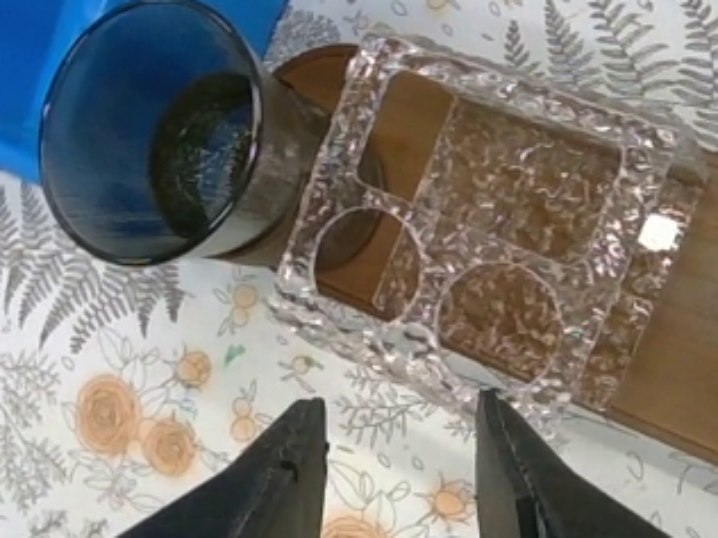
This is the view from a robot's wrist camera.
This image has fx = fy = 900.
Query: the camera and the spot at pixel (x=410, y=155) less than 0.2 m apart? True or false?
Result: False
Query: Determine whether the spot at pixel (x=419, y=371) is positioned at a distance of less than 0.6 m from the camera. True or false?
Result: True
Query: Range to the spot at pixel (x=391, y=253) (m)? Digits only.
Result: 0.352
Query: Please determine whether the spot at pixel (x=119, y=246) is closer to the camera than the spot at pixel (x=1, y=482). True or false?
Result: True
